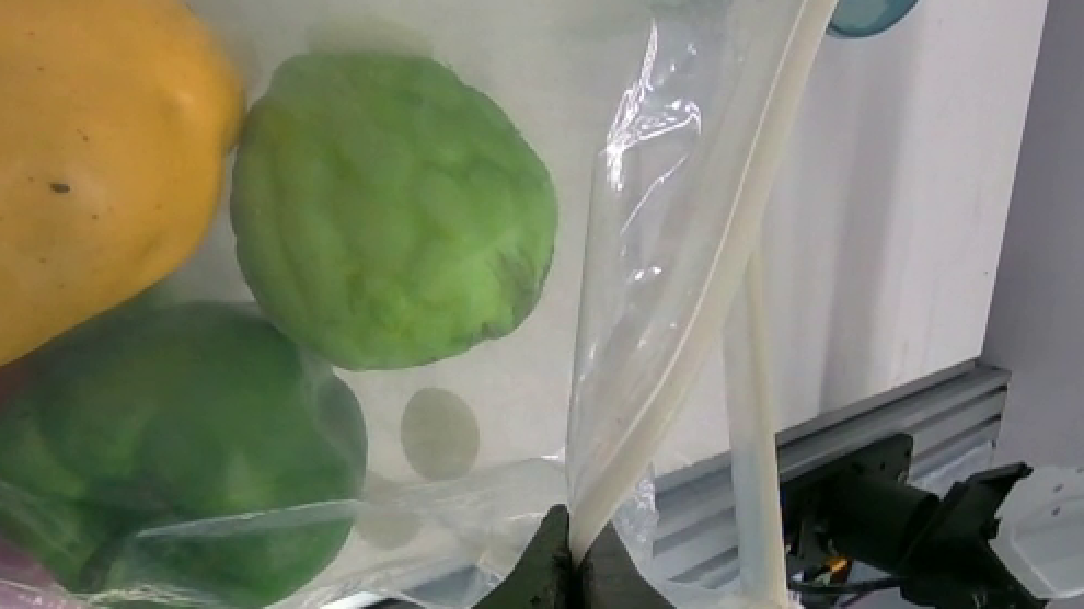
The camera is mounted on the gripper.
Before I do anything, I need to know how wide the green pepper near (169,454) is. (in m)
roughly 0.079 m
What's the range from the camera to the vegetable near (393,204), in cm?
Approximately 18.2 cm.
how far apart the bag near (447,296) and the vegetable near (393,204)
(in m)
It's about 0.023 m.
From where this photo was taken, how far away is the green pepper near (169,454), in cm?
That's 18.6 cm.
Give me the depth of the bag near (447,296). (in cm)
Close to 19.1 cm.
